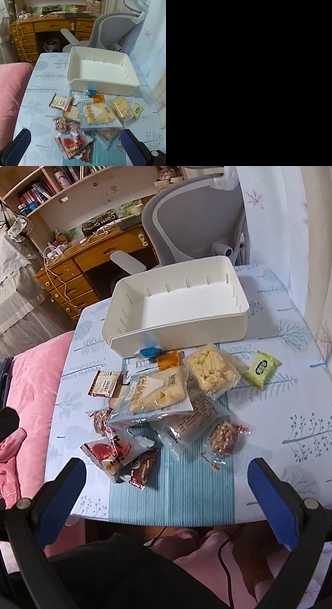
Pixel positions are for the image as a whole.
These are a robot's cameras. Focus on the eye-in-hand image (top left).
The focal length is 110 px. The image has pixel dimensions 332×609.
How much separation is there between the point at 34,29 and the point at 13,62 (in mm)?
635

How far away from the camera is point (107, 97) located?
1.567 feet

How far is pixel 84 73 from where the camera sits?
22.07 inches

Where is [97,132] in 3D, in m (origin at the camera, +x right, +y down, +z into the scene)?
(0.052, 0.168, 0.340)

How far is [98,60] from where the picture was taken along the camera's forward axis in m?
0.63

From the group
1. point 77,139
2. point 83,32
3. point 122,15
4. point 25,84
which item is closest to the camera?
point 77,139

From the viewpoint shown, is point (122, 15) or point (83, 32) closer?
point (122, 15)

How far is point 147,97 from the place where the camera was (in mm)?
506

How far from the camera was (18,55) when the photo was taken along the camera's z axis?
4.938 feet

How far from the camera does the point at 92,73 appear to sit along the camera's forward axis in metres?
0.57

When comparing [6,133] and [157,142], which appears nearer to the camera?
[157,142]

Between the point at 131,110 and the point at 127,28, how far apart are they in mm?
678

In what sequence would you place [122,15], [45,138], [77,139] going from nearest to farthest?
1. [77,139]
2. [45,138]
3. [122,15]

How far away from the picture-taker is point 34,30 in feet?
3.75

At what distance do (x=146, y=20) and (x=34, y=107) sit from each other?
29.91 inches

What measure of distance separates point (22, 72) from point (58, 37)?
3.871 feet

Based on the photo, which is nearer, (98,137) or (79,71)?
(98,137)

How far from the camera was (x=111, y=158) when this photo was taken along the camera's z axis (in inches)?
12.09

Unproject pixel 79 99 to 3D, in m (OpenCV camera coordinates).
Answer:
(-0.014, 0.069, 0.435)

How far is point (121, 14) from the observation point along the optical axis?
0.48m

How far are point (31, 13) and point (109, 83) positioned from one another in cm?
174.3

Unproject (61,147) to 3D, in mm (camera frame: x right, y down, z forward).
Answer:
(-65, 194, 281)

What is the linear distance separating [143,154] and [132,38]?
3.169 feet
